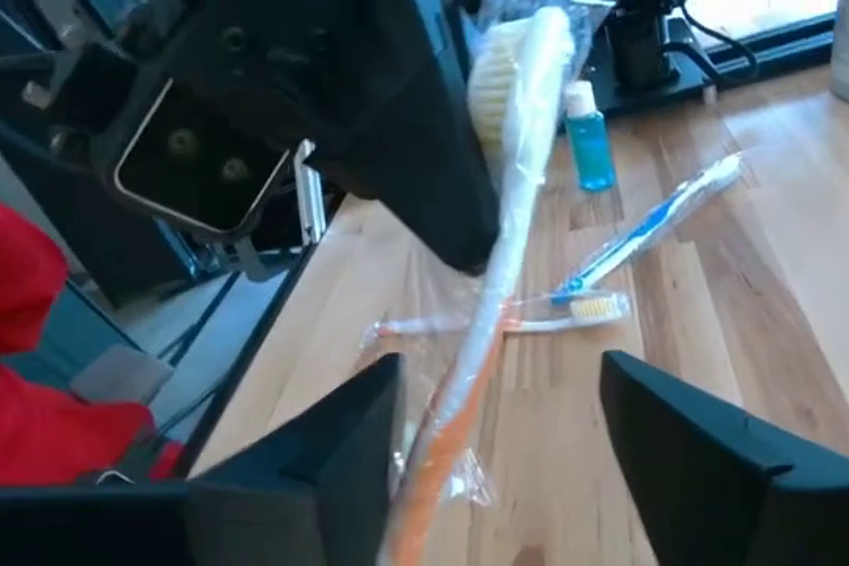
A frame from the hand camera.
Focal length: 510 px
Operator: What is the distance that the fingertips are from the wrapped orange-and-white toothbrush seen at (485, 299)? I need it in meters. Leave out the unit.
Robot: 0.022
